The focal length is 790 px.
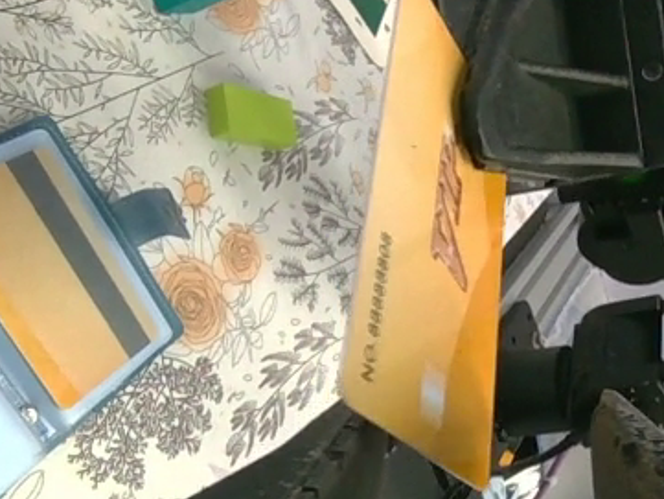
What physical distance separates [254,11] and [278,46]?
22mm

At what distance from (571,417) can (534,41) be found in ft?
1.219

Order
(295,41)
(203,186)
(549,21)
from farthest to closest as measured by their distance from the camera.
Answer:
(295,41) > (203,186) > (549,21)

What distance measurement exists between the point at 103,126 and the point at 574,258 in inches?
21.21

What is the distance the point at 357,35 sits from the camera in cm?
53.4

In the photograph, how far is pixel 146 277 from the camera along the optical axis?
13.79 inches

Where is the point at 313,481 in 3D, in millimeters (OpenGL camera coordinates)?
(-2, -28, -96)

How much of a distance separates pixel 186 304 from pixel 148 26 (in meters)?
0.129

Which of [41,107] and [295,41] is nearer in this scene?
[41,107]

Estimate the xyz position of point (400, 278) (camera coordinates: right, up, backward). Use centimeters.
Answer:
(1.1, -0.5, -12.8)

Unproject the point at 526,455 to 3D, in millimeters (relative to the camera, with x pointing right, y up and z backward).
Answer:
(146, -155, -572)

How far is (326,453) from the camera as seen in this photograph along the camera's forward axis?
0.347 ft

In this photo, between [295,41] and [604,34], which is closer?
[604,34]

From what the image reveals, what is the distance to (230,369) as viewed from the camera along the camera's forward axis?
38.9 cm

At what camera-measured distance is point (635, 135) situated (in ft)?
0.681

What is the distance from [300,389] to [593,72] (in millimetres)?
259

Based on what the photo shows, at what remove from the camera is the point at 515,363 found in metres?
0.543

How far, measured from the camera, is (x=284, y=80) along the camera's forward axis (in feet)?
1.528

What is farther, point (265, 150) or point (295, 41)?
point (295, 41)

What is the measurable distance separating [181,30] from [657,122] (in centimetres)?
26.5

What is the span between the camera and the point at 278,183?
0.444 metres

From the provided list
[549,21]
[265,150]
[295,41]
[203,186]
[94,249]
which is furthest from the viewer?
[295,41]

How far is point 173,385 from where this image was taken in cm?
36.2
